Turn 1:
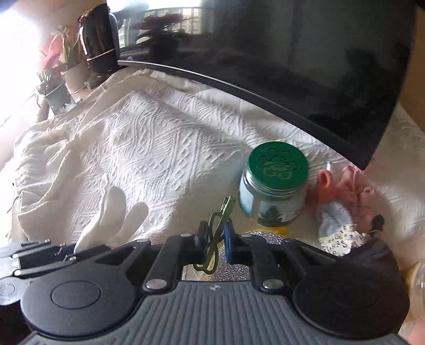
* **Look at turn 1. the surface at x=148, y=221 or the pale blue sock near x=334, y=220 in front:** pale blue sock near x=334, y=220
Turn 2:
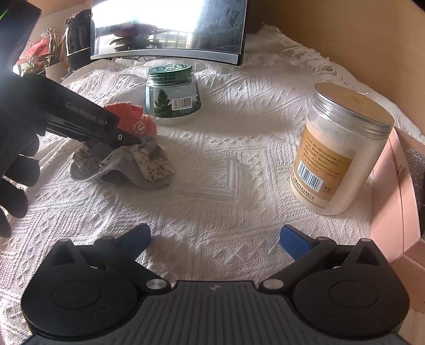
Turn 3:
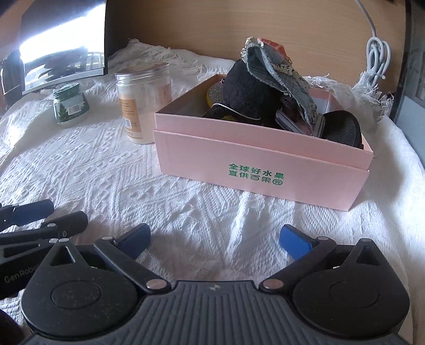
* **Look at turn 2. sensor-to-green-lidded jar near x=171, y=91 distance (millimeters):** 245
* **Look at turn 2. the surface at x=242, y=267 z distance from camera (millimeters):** 127
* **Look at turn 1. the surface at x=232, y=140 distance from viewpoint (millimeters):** 270
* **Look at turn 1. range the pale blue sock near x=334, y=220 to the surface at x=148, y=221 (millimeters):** 223
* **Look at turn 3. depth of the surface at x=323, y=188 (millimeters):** 154
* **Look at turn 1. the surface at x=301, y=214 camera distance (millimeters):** 232
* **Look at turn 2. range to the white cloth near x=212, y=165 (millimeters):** 210
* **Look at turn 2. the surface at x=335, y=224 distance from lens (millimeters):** 154
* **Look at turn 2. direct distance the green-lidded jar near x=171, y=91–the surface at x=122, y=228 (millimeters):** 188
